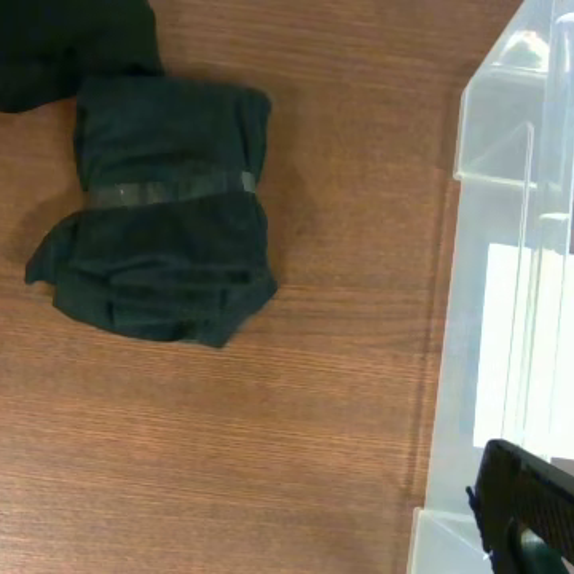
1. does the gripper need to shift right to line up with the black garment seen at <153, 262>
No
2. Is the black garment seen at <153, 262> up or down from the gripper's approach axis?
Down
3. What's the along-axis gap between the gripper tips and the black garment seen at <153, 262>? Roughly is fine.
192 mm
